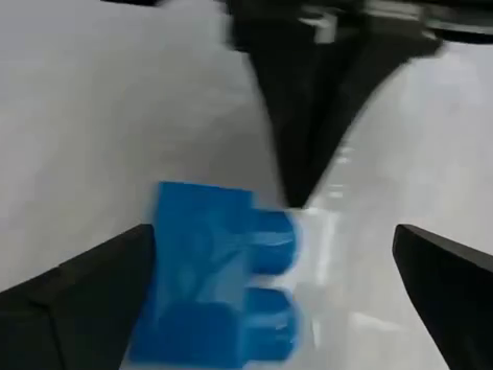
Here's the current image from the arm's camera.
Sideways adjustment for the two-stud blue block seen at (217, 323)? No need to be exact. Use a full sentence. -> The side-to-side move that centers the gripper on the two-stud blue block seen at (217, 323) is 0.02 meters left.
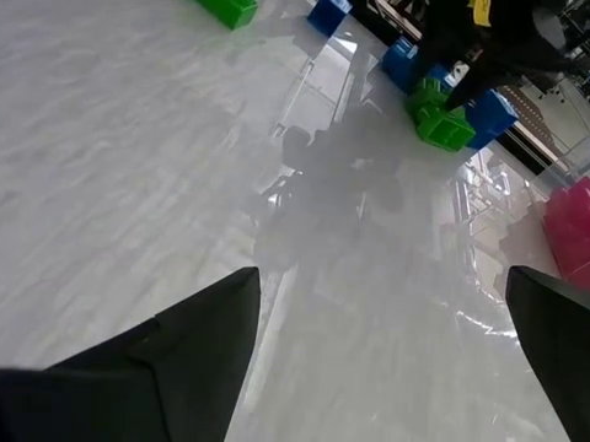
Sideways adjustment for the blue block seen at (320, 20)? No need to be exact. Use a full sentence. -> The side-to-side move that centers the gripper on the blue block seen at (320, 20) is 0.04 meters left.
